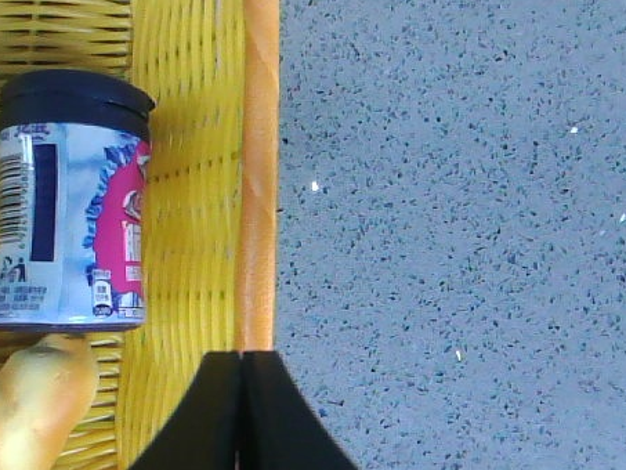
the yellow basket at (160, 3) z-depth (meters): 0.248
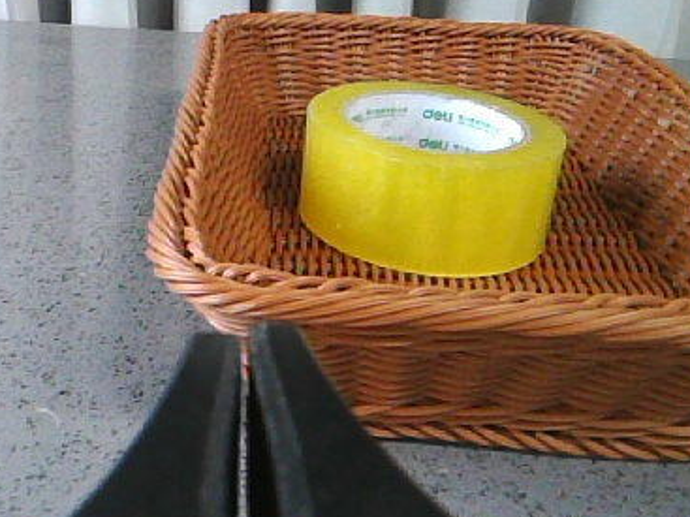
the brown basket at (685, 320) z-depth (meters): 0.247
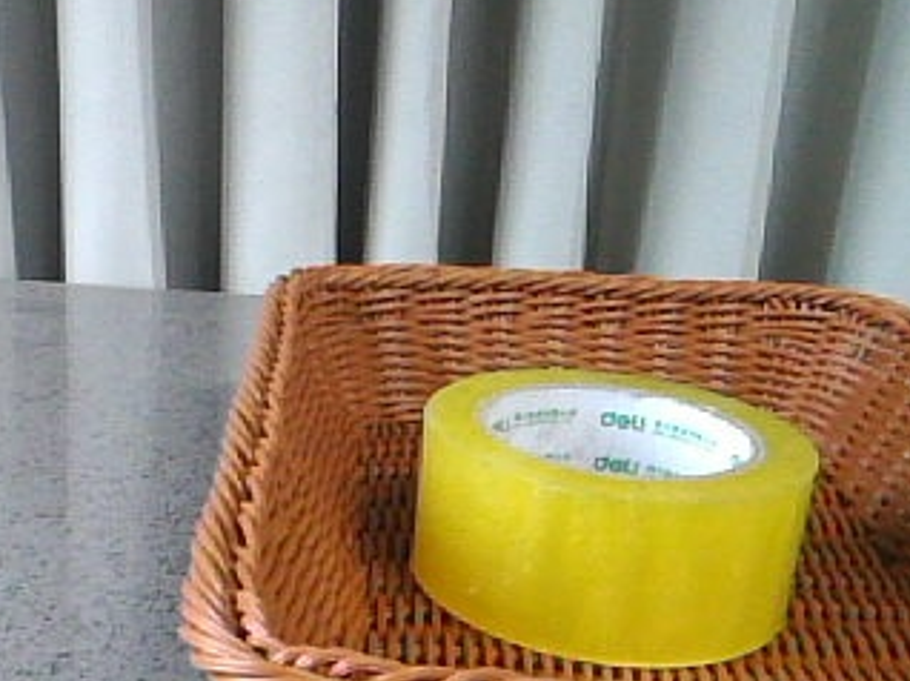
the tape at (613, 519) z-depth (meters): 0.355
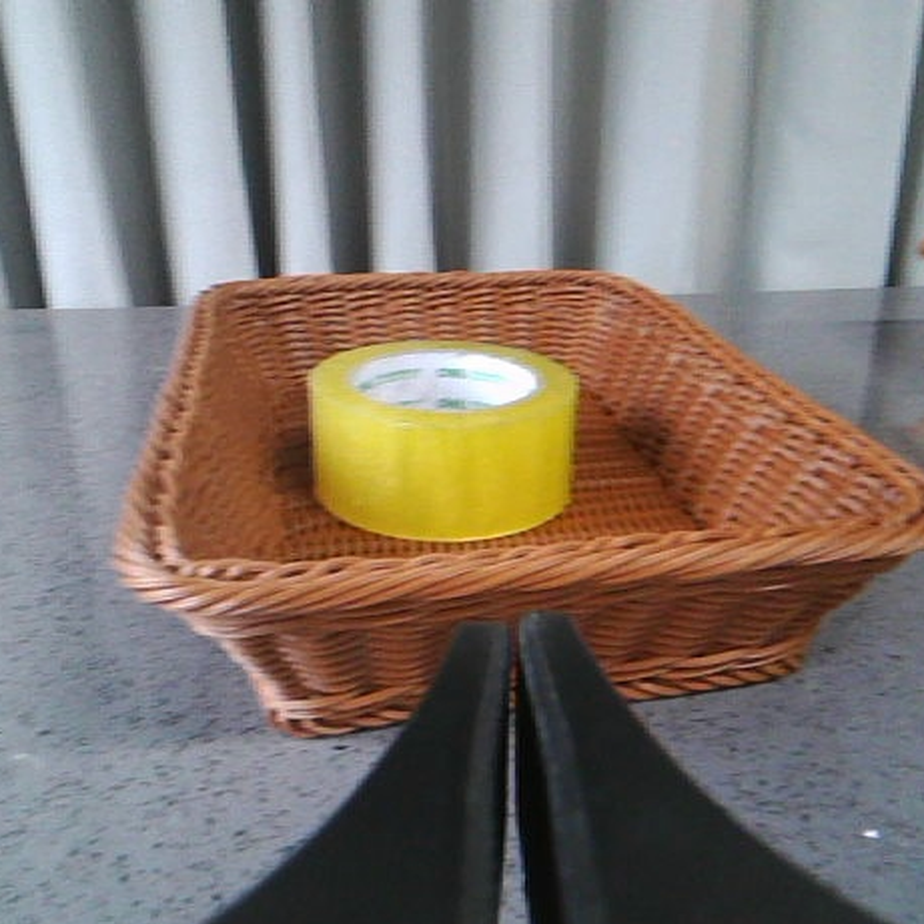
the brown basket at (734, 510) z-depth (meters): 0.383
